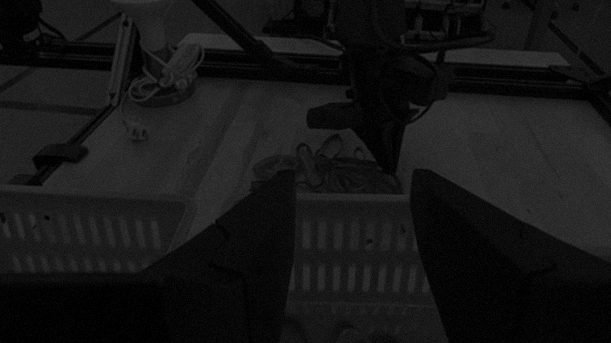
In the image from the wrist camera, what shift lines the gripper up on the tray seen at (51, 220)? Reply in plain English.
Roughly 127 mm left and 54 mm down.
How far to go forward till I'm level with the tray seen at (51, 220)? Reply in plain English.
Around 62 mm to go.
